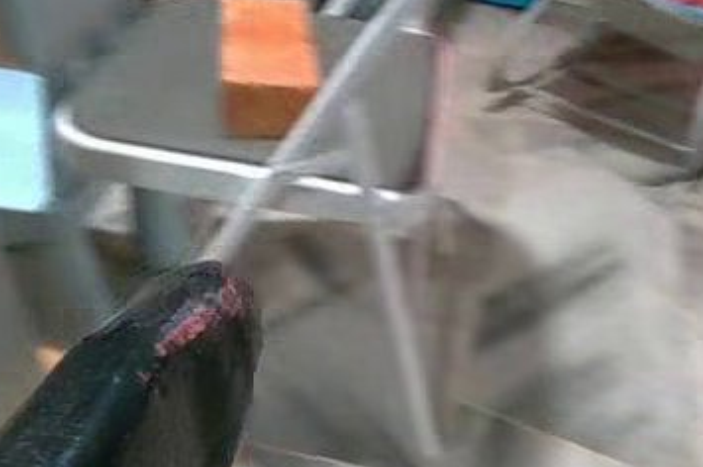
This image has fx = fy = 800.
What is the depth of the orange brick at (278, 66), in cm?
78.3
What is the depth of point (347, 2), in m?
1.030
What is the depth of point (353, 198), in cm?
76.1
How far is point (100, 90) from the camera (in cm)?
81.1
